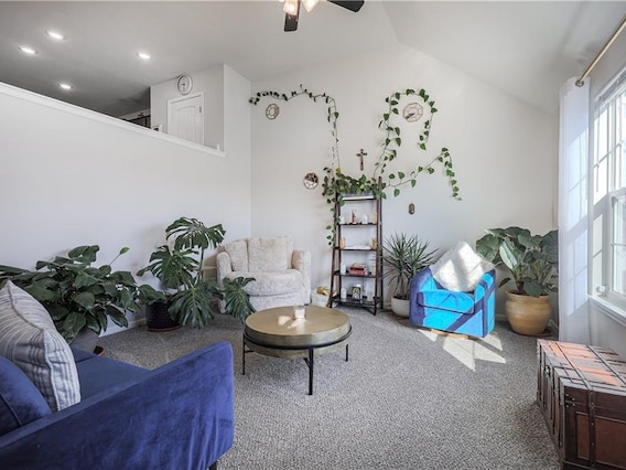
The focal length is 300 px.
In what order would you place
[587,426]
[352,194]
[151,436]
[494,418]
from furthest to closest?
1. [352,194]
2. [494,418]
3. [587,426]
4. [151,436]

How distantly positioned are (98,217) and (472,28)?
4.08 metres

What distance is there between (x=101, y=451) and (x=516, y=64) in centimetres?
401

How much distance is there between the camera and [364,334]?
10.2ft

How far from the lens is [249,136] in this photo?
16.5ft

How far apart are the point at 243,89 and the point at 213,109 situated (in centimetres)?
65

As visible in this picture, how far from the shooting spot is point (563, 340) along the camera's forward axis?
2272 millimetres

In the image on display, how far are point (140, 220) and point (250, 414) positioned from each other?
259 centimetres

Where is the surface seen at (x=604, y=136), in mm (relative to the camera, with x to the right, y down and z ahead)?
(2146, -725, 2197)

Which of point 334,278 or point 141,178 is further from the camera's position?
point 334,278

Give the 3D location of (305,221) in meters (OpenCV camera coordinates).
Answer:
(-0.10, -0.21, 4.64)

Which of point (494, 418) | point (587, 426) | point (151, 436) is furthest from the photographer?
point (494, 418)

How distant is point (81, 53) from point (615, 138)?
229 inches

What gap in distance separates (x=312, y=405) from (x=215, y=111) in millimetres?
4183

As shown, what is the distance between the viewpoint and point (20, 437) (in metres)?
0.71

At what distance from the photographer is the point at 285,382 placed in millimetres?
2142

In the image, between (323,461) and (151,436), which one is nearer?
(151,436)

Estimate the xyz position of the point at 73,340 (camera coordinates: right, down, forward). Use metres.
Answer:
(-1.75, 0.77, 2.26)

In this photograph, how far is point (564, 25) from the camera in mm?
2159

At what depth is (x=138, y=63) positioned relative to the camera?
14.3 ft

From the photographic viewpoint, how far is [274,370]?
7.63 feet

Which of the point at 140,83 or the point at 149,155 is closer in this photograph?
the point at 149,155

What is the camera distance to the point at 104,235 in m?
3.14
